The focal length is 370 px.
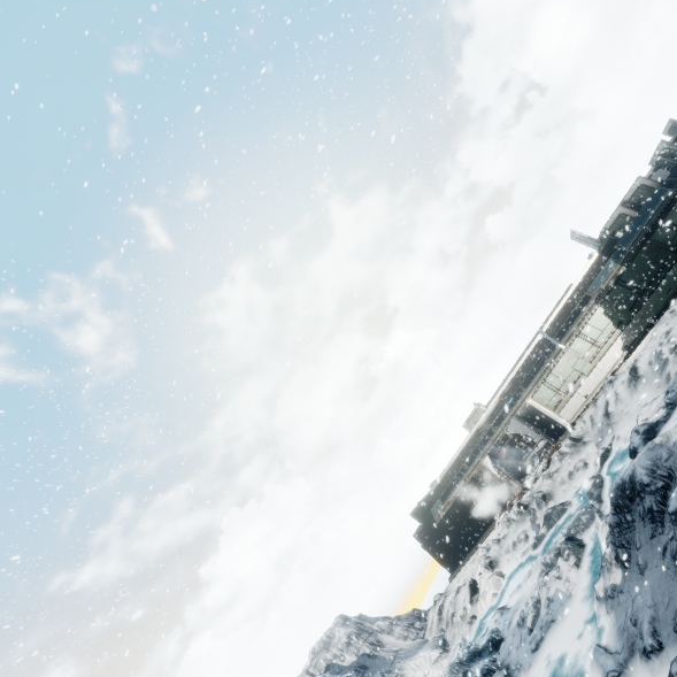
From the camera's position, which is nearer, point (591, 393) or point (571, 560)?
point (571, 560)

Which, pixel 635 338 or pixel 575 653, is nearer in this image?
pixel 575 653

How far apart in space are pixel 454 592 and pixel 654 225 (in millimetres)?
24468

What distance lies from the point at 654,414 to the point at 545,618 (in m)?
8.71

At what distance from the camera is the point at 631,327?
20323 mm

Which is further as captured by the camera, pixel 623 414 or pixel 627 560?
pixel 623 414

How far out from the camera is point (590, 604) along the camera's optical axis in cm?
1047

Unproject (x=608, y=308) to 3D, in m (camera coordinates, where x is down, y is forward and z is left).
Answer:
(-1.73, 20.84, -15.80)

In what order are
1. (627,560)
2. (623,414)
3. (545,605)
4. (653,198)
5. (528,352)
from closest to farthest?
(627,560) → (545,605) → (623,414) → (653,198) → (528,352)

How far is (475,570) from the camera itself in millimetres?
21227

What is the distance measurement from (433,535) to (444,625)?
6.23 metres

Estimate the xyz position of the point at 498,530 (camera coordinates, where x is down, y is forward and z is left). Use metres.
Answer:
(12.23, 23.22, -10.28)

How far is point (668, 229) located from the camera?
63.0 ft

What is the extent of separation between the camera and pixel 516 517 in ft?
67.7

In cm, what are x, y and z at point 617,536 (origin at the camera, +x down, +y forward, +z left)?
(504, 918, -715)

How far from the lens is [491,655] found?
44.6 feet

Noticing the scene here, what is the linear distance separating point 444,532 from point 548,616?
16.5 meters

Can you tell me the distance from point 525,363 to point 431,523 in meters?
14.1

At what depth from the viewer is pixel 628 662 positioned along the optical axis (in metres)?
7.40

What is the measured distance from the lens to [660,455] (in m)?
8.44

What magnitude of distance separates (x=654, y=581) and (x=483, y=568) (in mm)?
15410

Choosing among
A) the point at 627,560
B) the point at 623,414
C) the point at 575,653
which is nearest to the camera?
the point at 627,560

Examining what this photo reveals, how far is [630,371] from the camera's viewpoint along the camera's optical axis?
17.5 metres
